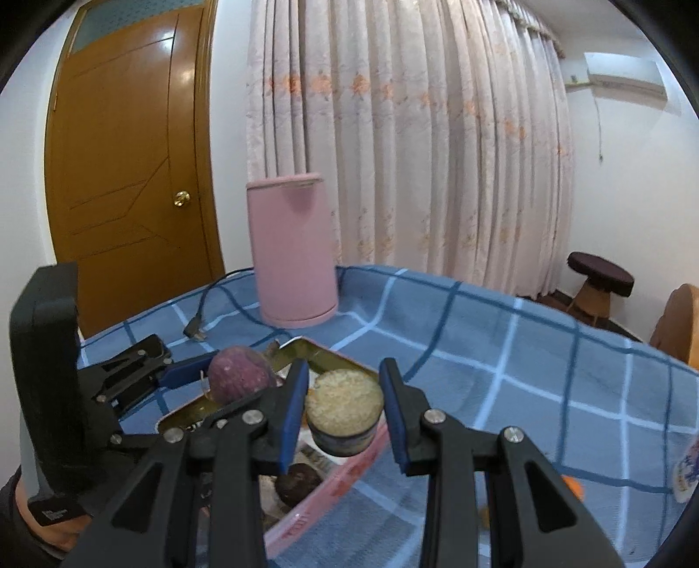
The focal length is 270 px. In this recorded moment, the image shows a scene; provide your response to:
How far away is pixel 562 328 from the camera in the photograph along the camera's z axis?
27.6cm

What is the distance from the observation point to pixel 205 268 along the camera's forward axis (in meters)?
1.026

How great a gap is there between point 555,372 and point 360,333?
28.8 centimetres

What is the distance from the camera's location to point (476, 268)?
141.2 centimetres

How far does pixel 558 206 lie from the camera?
151.9cm

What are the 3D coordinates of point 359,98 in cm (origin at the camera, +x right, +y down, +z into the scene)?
(7.3, -79.7, 83.9)

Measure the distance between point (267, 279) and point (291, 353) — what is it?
13.8cm

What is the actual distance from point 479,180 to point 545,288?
1367 mm

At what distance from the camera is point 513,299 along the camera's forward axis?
0.337m

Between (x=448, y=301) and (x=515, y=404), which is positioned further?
(x=448, y=301)

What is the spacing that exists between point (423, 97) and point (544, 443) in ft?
4.271

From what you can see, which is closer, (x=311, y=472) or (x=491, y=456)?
(x=491, y=456)

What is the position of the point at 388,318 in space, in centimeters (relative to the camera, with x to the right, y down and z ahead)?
(7.4, 3.0, 41.5)

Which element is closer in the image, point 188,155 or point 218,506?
point 218,506

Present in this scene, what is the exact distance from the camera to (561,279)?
1.854m

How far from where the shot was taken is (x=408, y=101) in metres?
0.943

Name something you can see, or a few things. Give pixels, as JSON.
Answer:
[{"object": "white mug", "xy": [688, 470]}]

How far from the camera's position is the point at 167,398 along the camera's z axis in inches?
10.33
